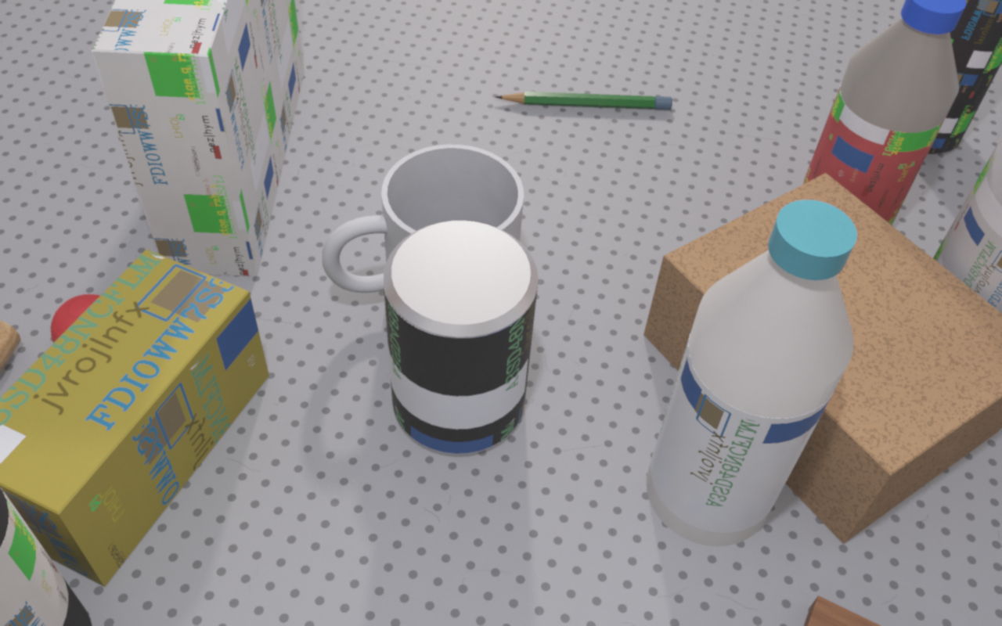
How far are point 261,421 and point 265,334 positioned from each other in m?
0.061

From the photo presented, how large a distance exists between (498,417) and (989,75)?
0.413 metres

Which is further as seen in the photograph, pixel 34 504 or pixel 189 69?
pixel 189 69

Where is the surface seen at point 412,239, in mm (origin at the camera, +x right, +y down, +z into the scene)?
(-43, -36, 477)

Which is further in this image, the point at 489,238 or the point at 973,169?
the point at 973,169

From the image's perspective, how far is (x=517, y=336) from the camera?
464 millimetres

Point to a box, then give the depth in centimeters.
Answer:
(203, 119), 50.8 centimeters

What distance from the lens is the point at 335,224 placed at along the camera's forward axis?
2.080 ft

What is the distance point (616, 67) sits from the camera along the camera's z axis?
75.3cm

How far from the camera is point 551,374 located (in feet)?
1.856

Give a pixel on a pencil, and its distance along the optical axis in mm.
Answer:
(590, 100), 715 mm

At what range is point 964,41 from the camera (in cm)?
63.1

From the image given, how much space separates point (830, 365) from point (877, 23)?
517 millimetres

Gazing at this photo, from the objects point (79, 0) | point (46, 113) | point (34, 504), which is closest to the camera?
point (34, 504)

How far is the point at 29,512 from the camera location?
434 millimetres

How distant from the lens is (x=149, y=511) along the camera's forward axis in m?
0.485

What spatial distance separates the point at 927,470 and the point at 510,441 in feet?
0.707

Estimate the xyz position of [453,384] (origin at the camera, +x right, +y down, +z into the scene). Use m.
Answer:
(-0.023, 0.035, 0.475)

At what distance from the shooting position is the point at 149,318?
1.589ft
